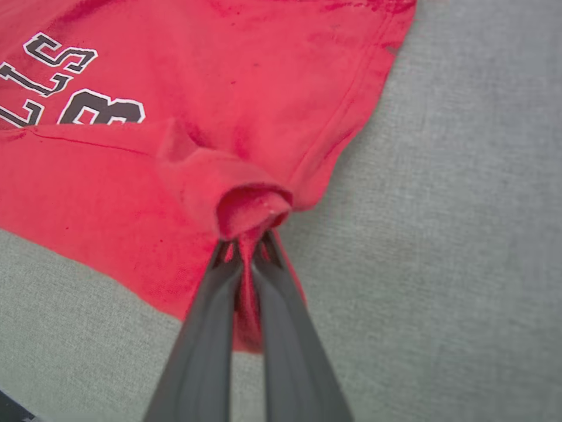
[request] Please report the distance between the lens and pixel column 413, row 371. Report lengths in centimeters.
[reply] about 14.9 cm
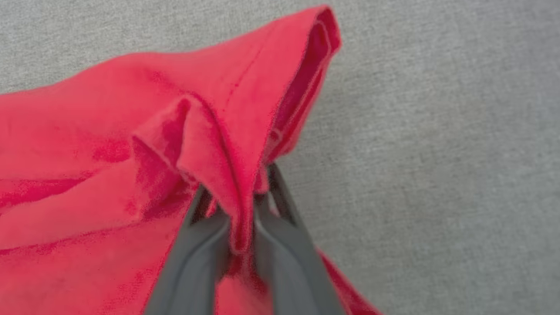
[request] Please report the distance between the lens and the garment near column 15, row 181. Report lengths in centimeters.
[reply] about 19.2 cm
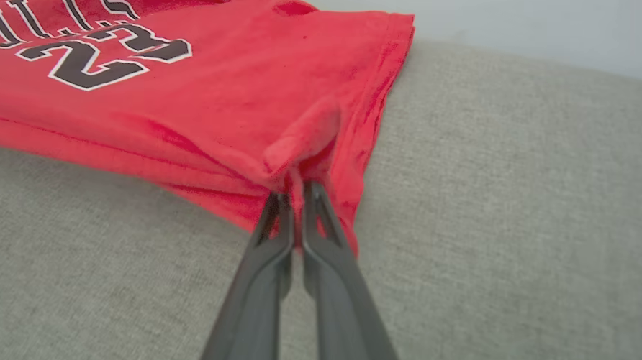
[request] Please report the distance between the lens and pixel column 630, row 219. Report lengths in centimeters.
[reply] about 18.3 cm
